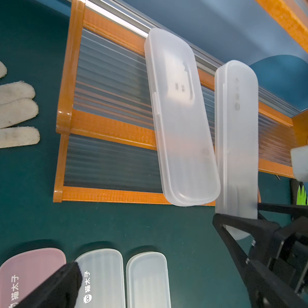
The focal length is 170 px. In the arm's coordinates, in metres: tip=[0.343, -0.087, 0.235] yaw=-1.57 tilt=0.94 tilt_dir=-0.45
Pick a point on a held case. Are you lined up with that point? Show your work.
Held case: at (236, 149)
Where the gripper would land, going straight down: (93, 245)
Error right in the picture ≈ 0.132 m
Error up in the picture ≈ 0.111 m
Picture right, in the arm's axes = (cos(yaw), sin(yaw)) = (cos(-1.57), sin(-1.57)) = (0.001, -1.000)
Picture up, in the arm's axes = (-sin(yaw), cos(yaw)) = (1.000, 0.001)
Move = error right * picture right + error up * picture up = 0.132 * (0.001, -1.000) + 0.111 * (1.000, 0.001) = (0.111, -0.132) m
New position = tip + move = (0.343, -0.087) + (0.111, -0.132) = (0.454, -0.219) m
Length of the move = sqrt(0.111^2 + (-0.132)^2) = 0.172 m
Lined up (within 0.02 m)? 0.172 >= 0.02, so no
